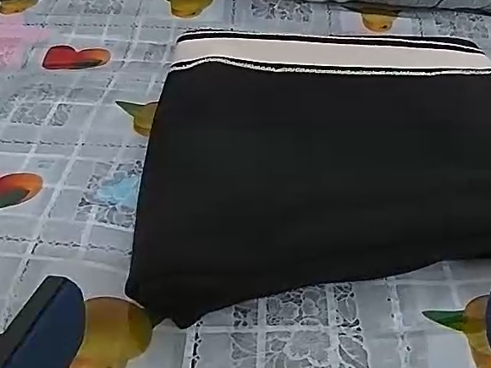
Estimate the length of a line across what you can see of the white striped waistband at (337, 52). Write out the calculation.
Real size ~ 30.8 cm
Edge pixels: (175, 50), (485, 55)
Apparent size = sqrt((485 - 175)**2 + (55 - 50)**2) = 310 px
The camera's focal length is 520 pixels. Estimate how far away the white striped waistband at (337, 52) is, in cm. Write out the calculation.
Distance from the camera = focal length * real size / apparent size = 520 * 30.8 / 310 = 51.7 cm
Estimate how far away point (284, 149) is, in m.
0.383
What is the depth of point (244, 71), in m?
0.464
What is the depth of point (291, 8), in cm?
65.8
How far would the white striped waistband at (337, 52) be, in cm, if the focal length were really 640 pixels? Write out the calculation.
Distance from the camera = focal length * real size / apparent size = 640 * 30.8 / 310 = 63.6 cm
